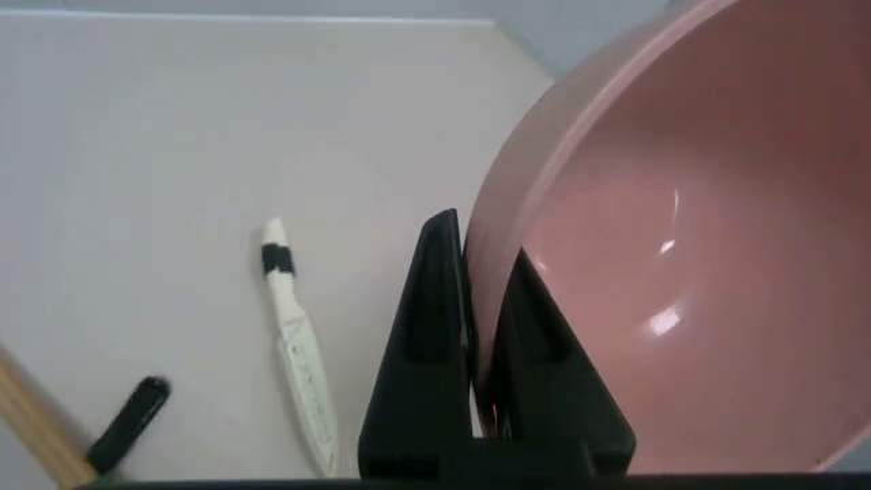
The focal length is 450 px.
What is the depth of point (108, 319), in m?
0.282
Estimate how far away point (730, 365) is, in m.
0.150
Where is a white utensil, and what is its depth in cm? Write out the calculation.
Location: (300, 347)
Opposite edges: (279, 353), (317, 343)
Apparent size = sqrt((317 - 279)**2 + (353 - 343)**2) = 39 px
Actual size ~ 2.6 cm
Depth = focal length * actual size / apparent size = 450 * 2.6 / 39 = 30.0 cm
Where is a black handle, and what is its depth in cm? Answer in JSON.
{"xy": [131, 422], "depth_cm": 24.7}
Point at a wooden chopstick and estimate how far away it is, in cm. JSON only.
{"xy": [34, 429], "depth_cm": 22.5}
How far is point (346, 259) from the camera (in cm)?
38.1
